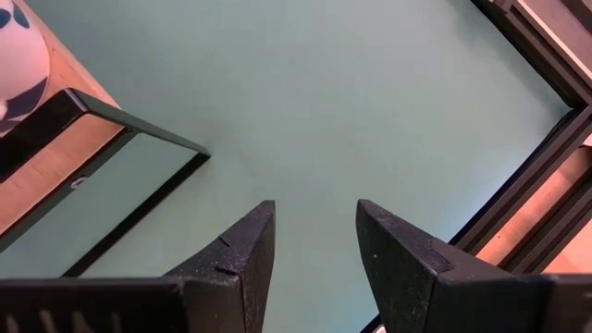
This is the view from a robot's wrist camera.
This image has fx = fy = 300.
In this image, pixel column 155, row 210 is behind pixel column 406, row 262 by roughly 0.198 metres.
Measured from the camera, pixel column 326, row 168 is 0.281 metres away.
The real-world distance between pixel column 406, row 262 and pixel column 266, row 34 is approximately 0.264 metres.
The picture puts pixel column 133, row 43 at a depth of 0.275 metres.
